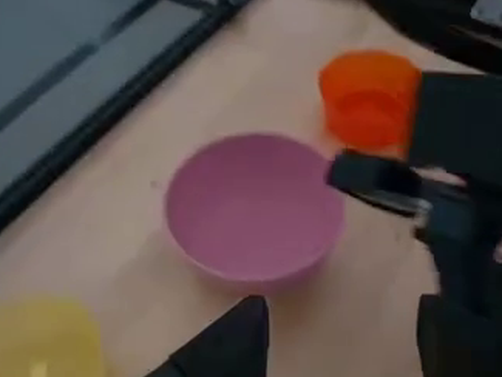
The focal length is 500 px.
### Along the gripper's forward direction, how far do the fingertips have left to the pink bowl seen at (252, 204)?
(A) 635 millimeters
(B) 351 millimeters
(B)

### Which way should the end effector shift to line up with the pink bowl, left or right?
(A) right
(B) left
(B)

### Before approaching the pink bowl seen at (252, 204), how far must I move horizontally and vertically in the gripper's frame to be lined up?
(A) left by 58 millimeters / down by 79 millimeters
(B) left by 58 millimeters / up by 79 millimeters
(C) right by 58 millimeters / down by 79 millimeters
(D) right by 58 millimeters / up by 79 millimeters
(A)

